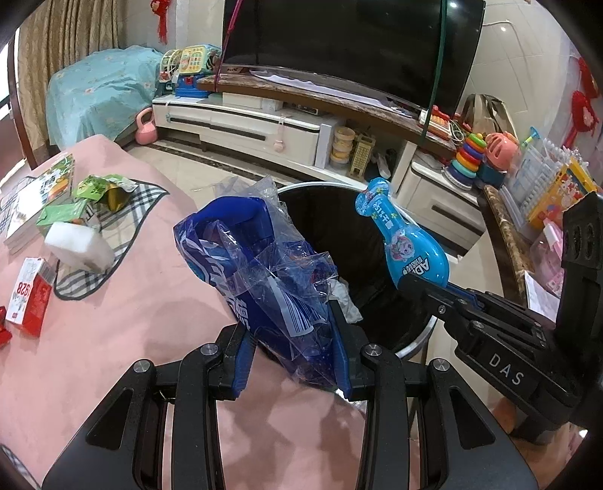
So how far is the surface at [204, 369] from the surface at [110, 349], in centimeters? 14.9
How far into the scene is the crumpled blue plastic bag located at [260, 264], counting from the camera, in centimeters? 7.8
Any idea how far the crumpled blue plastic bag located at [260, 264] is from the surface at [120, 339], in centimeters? 16.3
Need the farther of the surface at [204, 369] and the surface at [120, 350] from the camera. surface at [120, 350]
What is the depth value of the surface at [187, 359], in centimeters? 6.8
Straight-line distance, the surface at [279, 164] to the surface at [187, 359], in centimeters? 108.9
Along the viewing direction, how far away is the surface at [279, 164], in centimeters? 106.5
